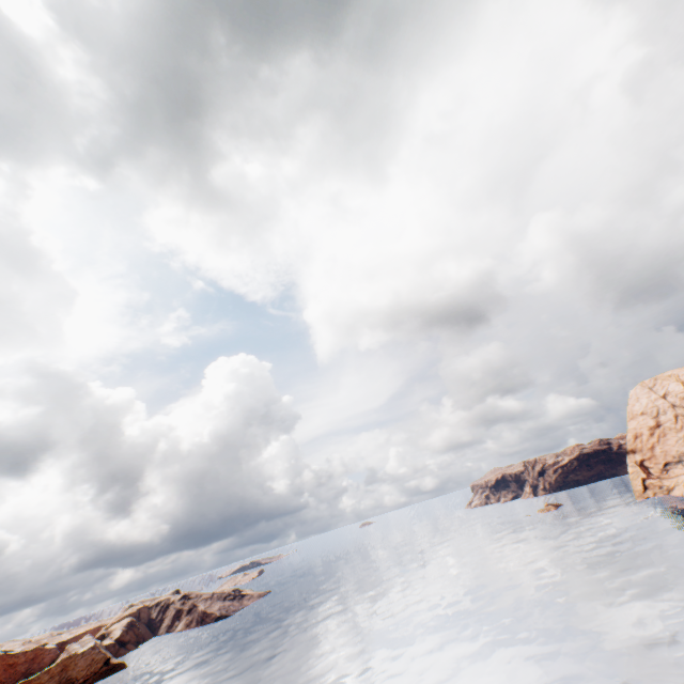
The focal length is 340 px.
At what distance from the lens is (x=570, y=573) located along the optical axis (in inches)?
2156

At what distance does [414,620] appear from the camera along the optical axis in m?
56.0

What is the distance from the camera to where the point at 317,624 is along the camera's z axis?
69.9 m

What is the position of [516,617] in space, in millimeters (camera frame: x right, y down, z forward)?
(23375, 36814, 45750)

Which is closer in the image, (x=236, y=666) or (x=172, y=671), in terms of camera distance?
(x=236, y=666)

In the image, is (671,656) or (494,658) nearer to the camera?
(671,656)

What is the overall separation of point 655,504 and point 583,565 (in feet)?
130

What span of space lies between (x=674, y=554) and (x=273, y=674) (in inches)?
2452

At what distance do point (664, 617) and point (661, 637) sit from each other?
4.36 m

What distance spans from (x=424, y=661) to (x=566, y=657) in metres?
16.6

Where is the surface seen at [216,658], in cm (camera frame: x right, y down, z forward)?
(-2529, 6382, 6888)

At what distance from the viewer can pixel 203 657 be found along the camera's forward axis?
238 ft

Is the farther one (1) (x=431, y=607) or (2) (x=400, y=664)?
(1) (x=431, y=607)

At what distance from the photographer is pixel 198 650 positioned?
79.5 m

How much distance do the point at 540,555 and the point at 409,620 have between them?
31.4 metres

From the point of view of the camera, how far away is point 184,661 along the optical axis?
74.6 m

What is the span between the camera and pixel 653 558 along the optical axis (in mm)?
50438

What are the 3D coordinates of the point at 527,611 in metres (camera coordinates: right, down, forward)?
(25.11, 36.54, 46.31)

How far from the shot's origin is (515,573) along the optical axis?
62.9 meters

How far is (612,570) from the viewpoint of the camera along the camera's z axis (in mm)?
50906

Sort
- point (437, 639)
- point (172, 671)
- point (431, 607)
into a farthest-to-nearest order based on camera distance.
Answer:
point (172, 671)
point (431, 607)
point (437, 639)

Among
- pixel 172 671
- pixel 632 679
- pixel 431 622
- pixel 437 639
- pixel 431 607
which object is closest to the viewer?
pixel 632 679

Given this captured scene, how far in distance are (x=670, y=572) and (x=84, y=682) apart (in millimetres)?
117554
